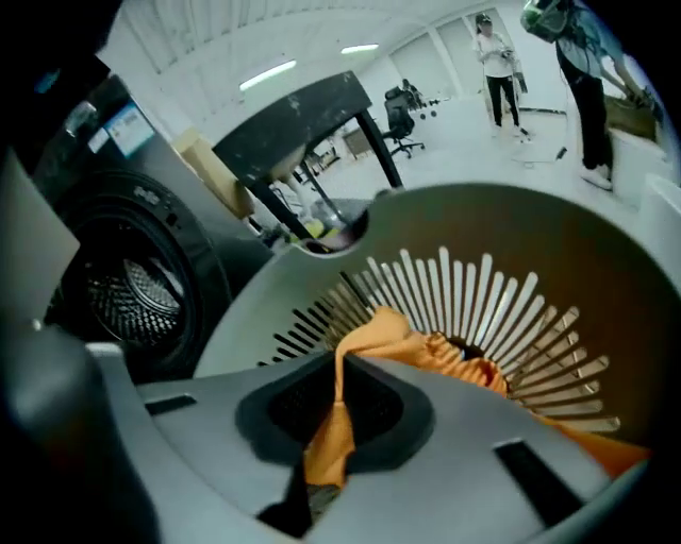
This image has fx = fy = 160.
Q1. If you measured from the camera, would the spot at pixel (255, 179) or the spot at pixel (286, 315) be closer?
A1. The spot at pixel (286, 315)

Q2. Give me the range from the camera to the spot at pixel (262, 148). No need to be exact.
A2. ~33 centimetres

Q3. How far is the spot at pixel (265, 299) from me, looking through this camera? No need to be exact.
A3. ~18 centimetres

Q4. what is distance between the spot at pixel (286, 315) and the spot at pixel (402, 168)
No need to be exact.
A4. ~234 centimetres

Q5. When you look at this photo, can you tell me which of the two, the spot at pixel (364, 289) or the spot at pixel (246, 294), is positioned farther away from the camera that took it?
A5. The spot at pixel (364, 289)

Q6. Estimate how far from the lens the spot at pixel (402, 168) is. No need to be exact.
A6. ~182 centimetres

